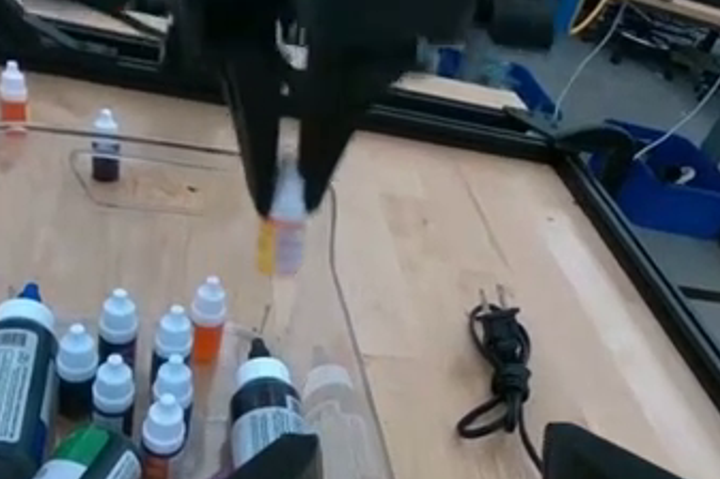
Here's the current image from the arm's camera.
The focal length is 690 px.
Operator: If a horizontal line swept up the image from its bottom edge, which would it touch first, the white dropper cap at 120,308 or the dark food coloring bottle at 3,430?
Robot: the dark food coloring bottle
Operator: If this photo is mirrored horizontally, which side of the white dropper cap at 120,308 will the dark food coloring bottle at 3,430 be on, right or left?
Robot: right
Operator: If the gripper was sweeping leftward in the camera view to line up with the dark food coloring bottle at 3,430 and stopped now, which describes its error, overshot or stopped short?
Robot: stopped short
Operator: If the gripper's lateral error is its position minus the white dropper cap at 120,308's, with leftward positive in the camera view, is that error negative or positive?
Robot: negative
